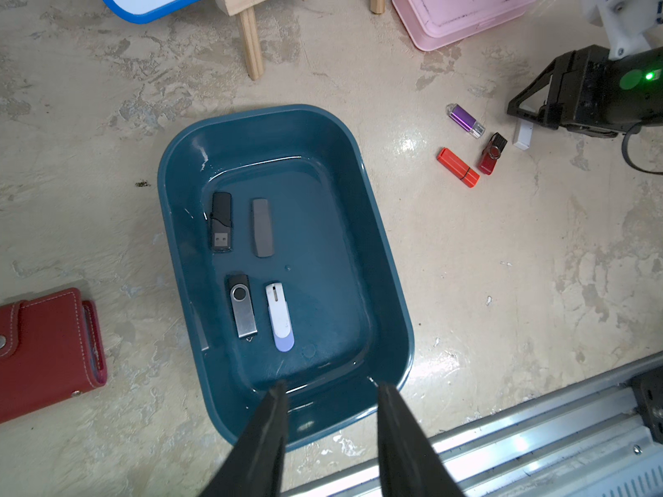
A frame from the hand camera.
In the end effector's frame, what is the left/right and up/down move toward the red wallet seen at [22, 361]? Left by 23.8cm; down by 8.3cm
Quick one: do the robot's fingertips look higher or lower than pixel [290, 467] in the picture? Higher
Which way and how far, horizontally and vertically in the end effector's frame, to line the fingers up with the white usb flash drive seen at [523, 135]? Right by 24.9cm; up by 4.0cm
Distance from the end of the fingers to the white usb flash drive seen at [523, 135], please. About 41.3cm
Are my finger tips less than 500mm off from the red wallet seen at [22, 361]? Yep
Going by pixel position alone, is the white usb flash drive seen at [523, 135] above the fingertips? Yep
